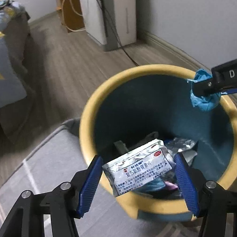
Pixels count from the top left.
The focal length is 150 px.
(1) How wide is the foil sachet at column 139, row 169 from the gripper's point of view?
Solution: 3.1 cm.
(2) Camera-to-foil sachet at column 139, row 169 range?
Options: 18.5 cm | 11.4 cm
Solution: 11.4 cm
